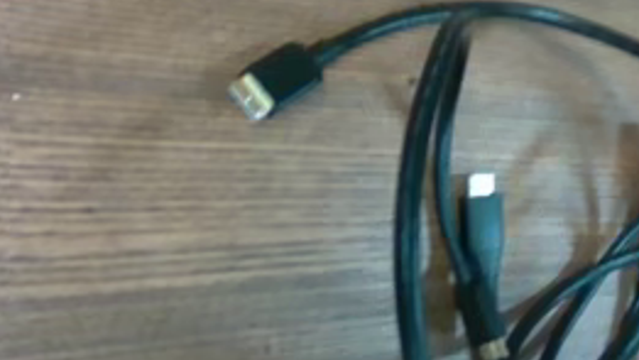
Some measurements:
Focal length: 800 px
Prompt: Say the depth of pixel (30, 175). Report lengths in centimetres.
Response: 21.5

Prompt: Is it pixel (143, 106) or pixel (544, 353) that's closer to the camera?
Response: pixel (143, 106)

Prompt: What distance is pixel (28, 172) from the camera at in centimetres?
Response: 21.5

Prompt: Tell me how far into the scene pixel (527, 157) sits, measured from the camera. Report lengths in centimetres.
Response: 28.7

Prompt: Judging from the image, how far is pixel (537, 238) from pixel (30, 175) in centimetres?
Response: 16.9

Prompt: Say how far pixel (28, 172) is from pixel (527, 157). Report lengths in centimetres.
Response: 16.4

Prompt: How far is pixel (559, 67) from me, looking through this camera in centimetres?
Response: 29.5

